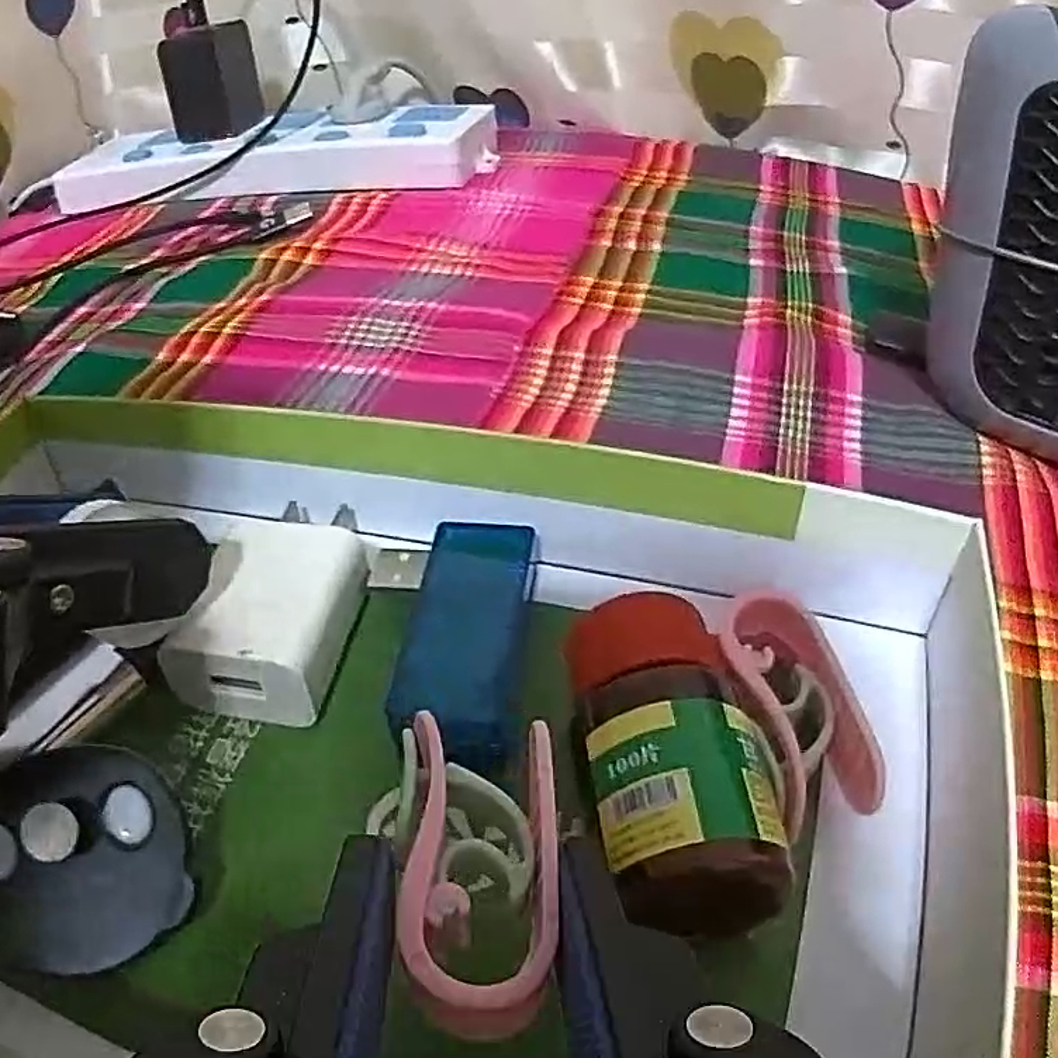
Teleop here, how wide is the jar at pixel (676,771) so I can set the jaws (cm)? In reality, the jar at pixel (676,771) is 2.9 cm wide.
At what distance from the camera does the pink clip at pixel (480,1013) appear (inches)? The pink clip at pixel (480,1013) has a depth from the camera of 3.9 in.
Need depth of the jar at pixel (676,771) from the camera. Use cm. The depth of the jar at pixel (676,771) is 12.2 cm.
